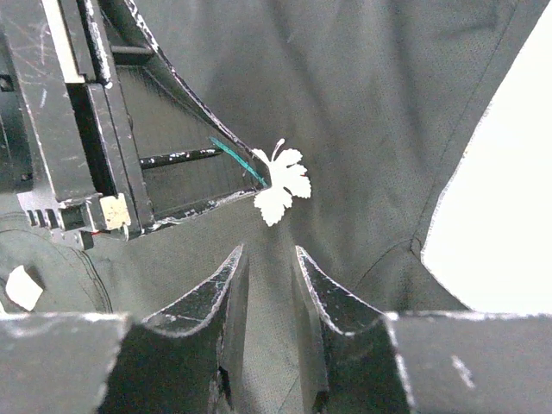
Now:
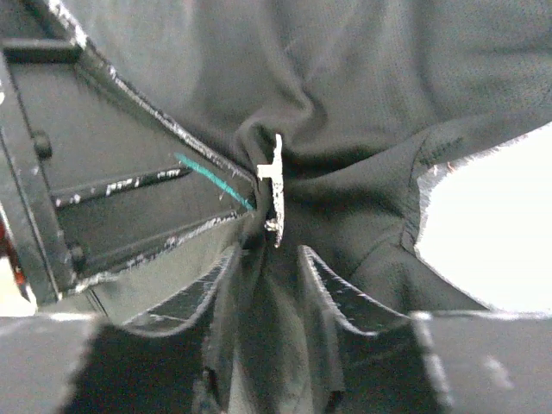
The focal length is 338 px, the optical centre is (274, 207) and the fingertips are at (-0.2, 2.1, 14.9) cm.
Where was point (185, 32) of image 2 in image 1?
[191, 26]
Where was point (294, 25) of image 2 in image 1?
[293, 18]
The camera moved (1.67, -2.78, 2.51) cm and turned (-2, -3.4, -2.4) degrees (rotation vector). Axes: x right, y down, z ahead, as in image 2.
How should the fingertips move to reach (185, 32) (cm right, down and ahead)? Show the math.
Match in image 1: (191, 26)
Lens distortion: small
Corrected for the turn = (191, 26) rotated by (2, 3.4, 2.4) degrees = (218, 10)
Disparity in x = 218 − 185 = 33 px
Pixels from centre = 218 − 274 = -56 px
Depth = (focal length × move right − pixels from centre × move ahead) / disparity = (338 × 1.67 − (-56) × 2.51) / 33 = (564.46 − (-140.56)) / 33 = 705.02 / 33 = 21.4 cm
Right of the camera = (x − centre x) × depth / focal length = (185 − 274) × 21.4 / 338 = -5.6 cm
Down from the camera = (y − centre y) × depth / focal length = (32 − 207) × 21.4 / 338 = -11.1 cm
From the fingertips = (right, down, depth) − fingertips = (-5.6, -11.1, 21.4) − (-0.2, 2.1, 14.9) = (-5.4, -13.2, 6.5) cm
Between the fingers? no
